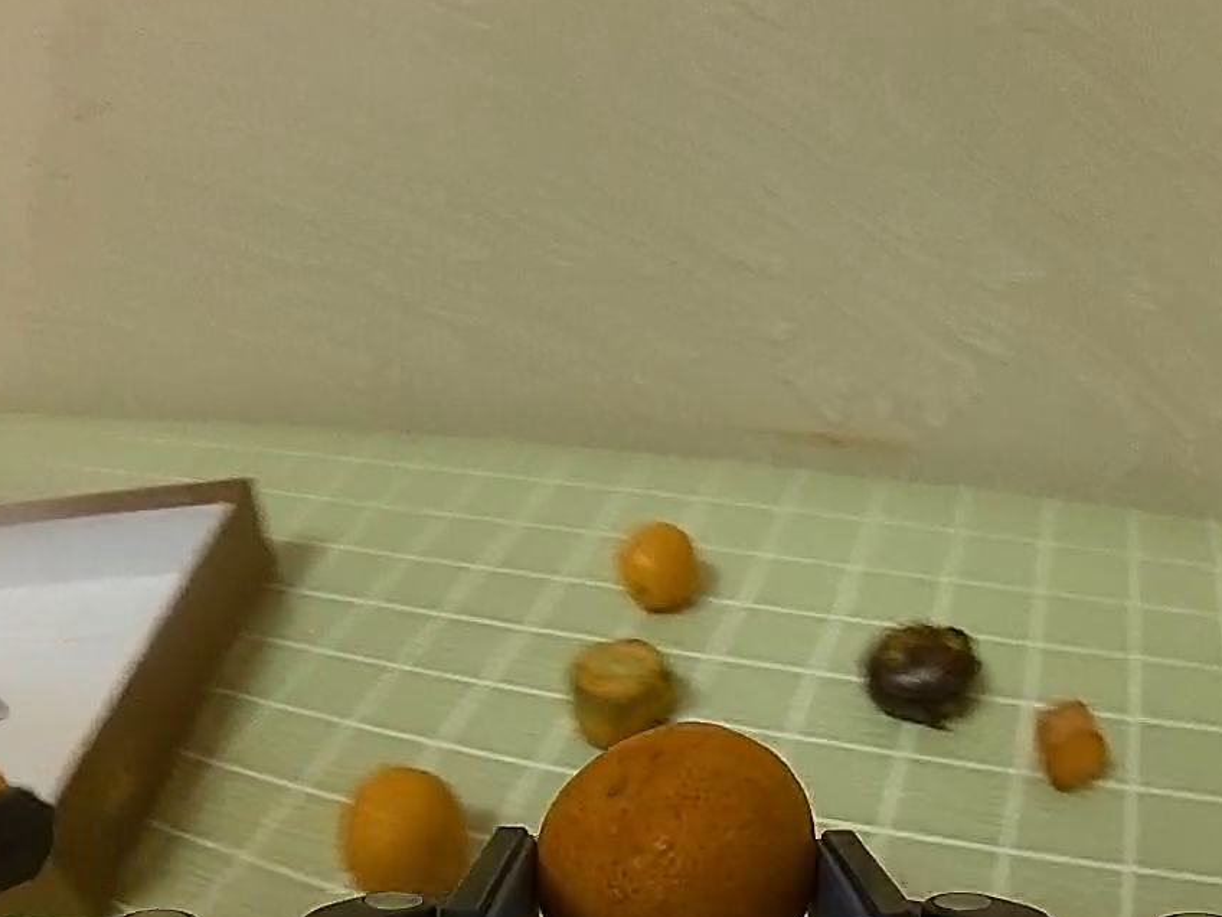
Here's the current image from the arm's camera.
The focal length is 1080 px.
If you scanned the image starting at its right edge, which would you reach last, the small orange fruit @ <657, 565> or the small dark round fruit @ <921, 676>? Answer: The small orange fruit.
Which direction, right or left in the image, do you nudge the small dark round fruit @ <921, 676> to move it farther from the small orange fruit @ <657, 565>? Answer: Right.
